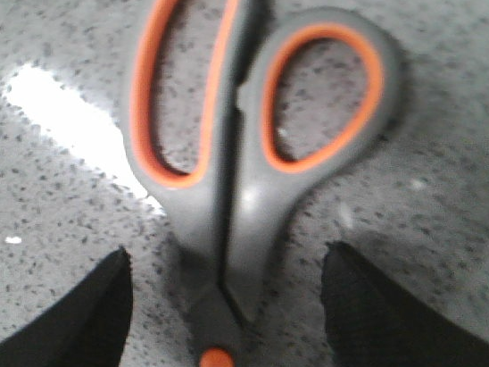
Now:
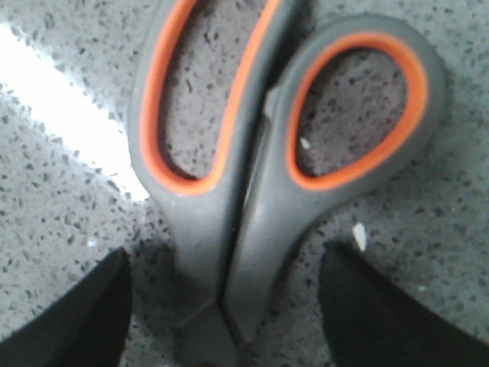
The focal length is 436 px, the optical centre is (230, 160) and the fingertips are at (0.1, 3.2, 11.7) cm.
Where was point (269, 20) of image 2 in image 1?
[231, 24]
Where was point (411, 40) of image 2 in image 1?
[364, 27]
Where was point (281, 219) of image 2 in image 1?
[266, 202]
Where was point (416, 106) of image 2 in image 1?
[374, 86]
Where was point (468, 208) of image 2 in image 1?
[444, 178]
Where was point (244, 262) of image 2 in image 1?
[238, 245]
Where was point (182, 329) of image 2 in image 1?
[190, 313]
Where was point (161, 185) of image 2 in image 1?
[155, 181]
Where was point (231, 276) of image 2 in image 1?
[227, 260]
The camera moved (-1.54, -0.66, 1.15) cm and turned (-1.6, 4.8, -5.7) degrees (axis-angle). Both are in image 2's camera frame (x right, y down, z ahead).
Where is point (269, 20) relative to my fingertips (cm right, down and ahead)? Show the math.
Match in image 1: (231, 24)
Lens distortion: small
Corrected for the turn = (231, 24) rotated by (1.6, -4.8, 5.7) degrees = (209, 9)
Shift in x = 209 - 269 = -60 px
Pixels from centre = 209 - 230 = -21 px
Depth = (focal length × move right - pixels from centre × move ahead) / shift = (436 × (-1.54) - (-21) × 1.15) / (-60) = (-671.44 - (-24.15)) / (-60) = -647.29 / (-60) = 10.8 cm
Right of the camera = (x - centre x) × depth / focal length = (269 - 230) × 10.8 / 436 = 1.0 cm
Down from the camera = (y - centre y) × depth / focal length = (20 - 160) × 10.8 / 436 = -3.5 cm
From the fingertips = (right, down, depth) - fingertips = (1.0, -3.5, 10.8) - (0.1, 3.2, 11.7) = (0.9, -6.7, -0.9) cm
Between the fingers? no
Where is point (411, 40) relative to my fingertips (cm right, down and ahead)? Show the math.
Match in image 1: (364, 27)
Lens distortion: small
Corrected for the turn = (364, 27) rotated by (1.6, -4.8, 5.7) degrees = (339, 29)
Shift in x = 339 - 411 = -72 px
Pixels from centre = 339 - 230 = 109 px
Depth = (focal length × move right - pixels from centre × move ahead) / shift = (436 × (-1.54) - 109 × 1.15) / (-72) = (-671.44 - 125.35) / (-72) = -796.79 / (-72) = 11.1 cm
Right of the camera = (x - centre x) × depth / focal length = (411 - 230) × 11.1 / 436 = 4.6 cm
Down from the camera = (y - centre y) × depth / focal length = (40 - 160) × 11.1 / 436 = -3.1 cm
From the fingertips = (right, down, depth) - fingertips = (4.6, -3.1, 11.1) - (0.1, 3.2, 11.7) = (4.5, -6.3, -0.6) cm
Between the fingers? no
